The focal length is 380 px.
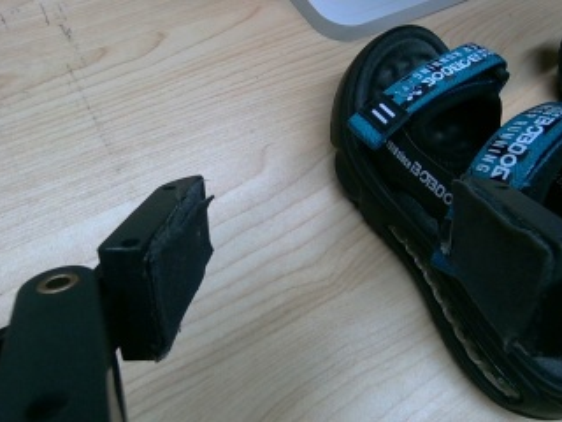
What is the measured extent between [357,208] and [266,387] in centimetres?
9.2

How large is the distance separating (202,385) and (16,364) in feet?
0.337

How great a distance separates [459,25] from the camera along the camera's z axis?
10.26 inches

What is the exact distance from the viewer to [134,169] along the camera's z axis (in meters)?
0.184

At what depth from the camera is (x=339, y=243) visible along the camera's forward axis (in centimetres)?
17.9

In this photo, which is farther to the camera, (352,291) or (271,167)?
(271,167)

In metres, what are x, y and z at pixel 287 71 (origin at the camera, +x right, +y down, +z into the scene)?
(0.004, -0.082, 0.222)

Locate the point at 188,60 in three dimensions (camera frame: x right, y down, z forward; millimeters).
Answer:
(-52, -85, 217)

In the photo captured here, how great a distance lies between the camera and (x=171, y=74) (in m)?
0.211

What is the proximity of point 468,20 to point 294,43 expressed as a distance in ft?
0.444

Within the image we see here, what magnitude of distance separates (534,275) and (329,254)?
11.1cm

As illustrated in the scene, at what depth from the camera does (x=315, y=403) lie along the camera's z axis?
14.8cm

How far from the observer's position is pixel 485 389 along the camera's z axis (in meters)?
0.151

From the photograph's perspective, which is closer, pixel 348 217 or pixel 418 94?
pixel 418 94

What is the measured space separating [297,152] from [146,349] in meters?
0.139

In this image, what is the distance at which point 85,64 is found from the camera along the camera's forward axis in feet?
0.682

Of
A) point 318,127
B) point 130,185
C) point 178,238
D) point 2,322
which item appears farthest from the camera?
point 318,127

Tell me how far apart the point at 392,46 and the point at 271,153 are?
0.266 feet

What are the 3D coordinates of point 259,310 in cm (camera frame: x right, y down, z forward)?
(-0.9, 4.2, 16.2)

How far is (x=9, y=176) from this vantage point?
0.176 metres

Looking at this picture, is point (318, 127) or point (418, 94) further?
point (318, 127)

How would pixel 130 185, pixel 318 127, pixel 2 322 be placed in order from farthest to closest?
1. pixel 318 127
2. pixel 130 185
3. pixel 2 322

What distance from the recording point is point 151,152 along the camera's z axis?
189mm
